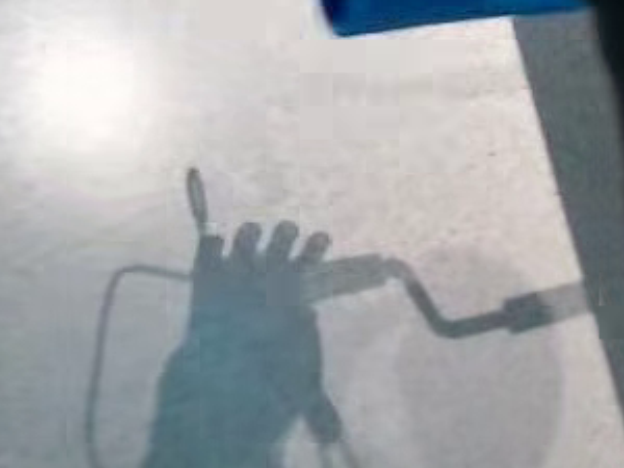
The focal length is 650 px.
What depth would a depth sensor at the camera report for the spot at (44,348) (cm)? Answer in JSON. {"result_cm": 39.6}
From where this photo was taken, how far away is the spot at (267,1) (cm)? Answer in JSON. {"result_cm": 45.2}
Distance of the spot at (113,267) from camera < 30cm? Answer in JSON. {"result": false}
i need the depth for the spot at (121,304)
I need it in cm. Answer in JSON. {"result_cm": 40.7}
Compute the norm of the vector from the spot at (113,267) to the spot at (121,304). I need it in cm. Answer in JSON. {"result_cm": 2.3}
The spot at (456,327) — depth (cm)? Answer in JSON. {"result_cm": 43.9}
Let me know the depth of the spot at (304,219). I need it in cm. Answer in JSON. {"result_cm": 43.3}
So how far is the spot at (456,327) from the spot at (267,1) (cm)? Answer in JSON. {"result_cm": 26.3}
